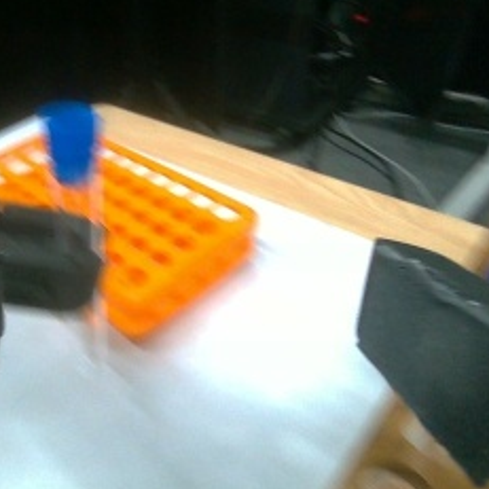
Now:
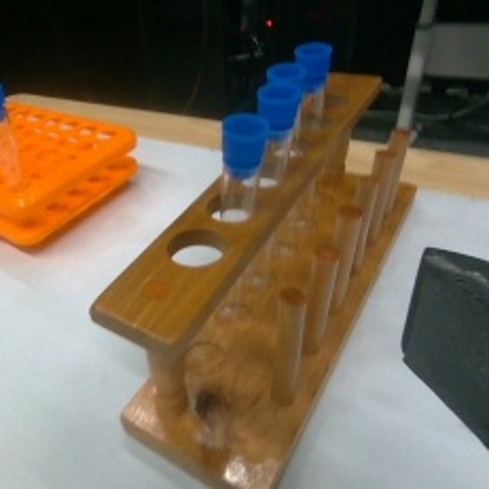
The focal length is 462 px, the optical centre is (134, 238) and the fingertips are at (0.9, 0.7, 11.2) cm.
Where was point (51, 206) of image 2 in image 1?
[169, 296]
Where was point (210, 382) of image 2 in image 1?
out of view
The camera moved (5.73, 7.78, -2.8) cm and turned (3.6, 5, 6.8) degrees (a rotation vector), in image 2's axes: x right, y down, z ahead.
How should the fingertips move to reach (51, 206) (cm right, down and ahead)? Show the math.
Match in image 1: (169, 296)
Lens distortion: small
With the camera's turn undone = (169, 296) rotated by (-3.6, -5, -6.8) degrees = (137, 323)
Parallax in y = 323 - 206 = 117 px
Pixels from centre = 323 - 238 = 85 px
Depth = (focal length * move down - pixels from centre * move ahead) / parallax = (462 * 7.78 - 85 * (-2.8)) / 117 = (3594.36 - (-238)) / 117 = 3832.36 / 117 = 32.8 cm
Right of the camera = (x - centre x) * depth / focal length = (51 - 134) * 32.8 / 462 = -5.9 cm
Down from the camera = (y - centre y) * depth / focal length = (206 - 238) * 32.8 / 462 = -2.3 cm
Offset = (right, down, depth) - fingertips = (-5.9, -2.3, 32.8) - (0.9, 0.7, 11.2) = (-6.8, -3.0, 21.6) cm
Would the fingertips close on that exact spot? no
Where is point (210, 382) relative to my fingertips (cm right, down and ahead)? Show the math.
Match in image 1: out of view, so can't triangulate
Estimated depth ≈ 20.8 cm
Right of the camera = (x - centre x) * depth / focal length = (210 - 134) * 20.8 / 462 = 3.4 cm
Down from the camera = (y - centre y) * depth / focal length = (382 - 238) * 20.8 / 462 = 6.5 cm
Offset = (right, down, depth) - fingertips = (3.4, 6.5, 20.8) - (0.9, 0.7, 11.2) = (2.5, 5.8, 9.6) cm
Would the fingertips close on that exact spot? no
